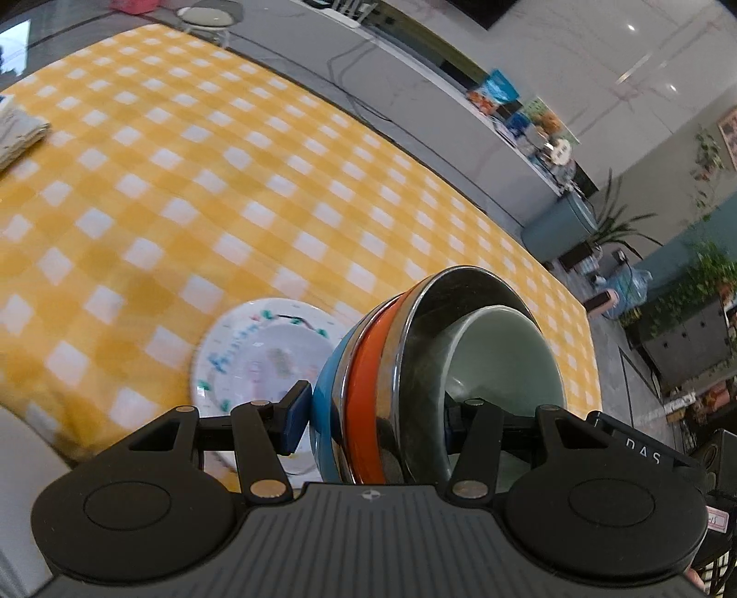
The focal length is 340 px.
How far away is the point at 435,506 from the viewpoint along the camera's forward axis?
5.5 cm

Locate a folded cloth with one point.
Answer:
(19, 134)

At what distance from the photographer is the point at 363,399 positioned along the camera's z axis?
0.338 feet

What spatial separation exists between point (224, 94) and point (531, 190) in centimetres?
171.0

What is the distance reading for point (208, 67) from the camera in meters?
0.402

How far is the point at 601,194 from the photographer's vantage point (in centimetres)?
176.7

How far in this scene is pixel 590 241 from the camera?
1860mm

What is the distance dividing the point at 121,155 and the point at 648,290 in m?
3.132

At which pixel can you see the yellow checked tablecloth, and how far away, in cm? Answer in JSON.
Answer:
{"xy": [231, 184], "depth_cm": 32.9}

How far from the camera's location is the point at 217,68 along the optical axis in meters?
0.413

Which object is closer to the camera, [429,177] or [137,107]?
[137,107]

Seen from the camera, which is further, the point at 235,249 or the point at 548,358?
the point at 235,249

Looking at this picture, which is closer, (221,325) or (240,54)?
(221,325)

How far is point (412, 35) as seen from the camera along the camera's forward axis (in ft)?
4.537

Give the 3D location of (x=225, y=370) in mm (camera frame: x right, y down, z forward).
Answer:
(-103, 44, 225)

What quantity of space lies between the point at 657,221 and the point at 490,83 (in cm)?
152.5

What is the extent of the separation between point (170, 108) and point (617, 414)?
2302 millimetres

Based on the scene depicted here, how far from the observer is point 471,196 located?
1.628 meters

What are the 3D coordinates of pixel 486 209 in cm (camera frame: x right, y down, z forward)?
(60.1, -50.5, 165.4)
